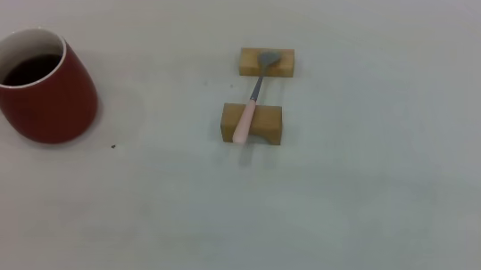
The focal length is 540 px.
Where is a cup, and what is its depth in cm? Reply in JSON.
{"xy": [48, 94], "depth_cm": 51.2}
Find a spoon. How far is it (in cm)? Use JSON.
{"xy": [269, 58], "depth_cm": 59.9}
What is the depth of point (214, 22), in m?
0.640
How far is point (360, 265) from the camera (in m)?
0.496
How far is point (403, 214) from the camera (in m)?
0.521
